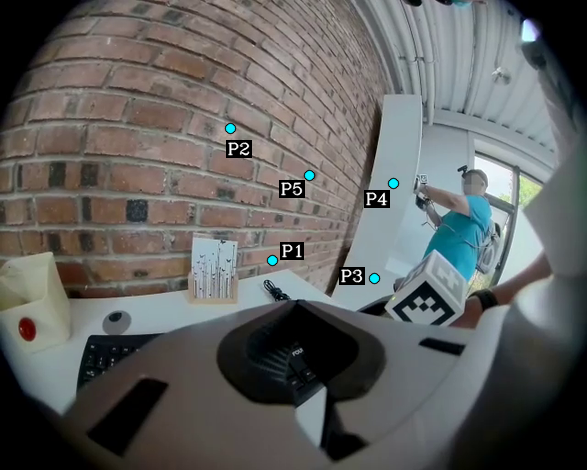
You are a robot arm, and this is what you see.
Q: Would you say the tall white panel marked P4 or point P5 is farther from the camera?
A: the tall white panel marked P4
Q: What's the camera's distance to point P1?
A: 46.6 cm
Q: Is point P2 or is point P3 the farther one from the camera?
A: point P3
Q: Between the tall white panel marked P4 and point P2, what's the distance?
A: 85.2 cm
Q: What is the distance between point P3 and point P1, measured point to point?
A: 69.1 cm
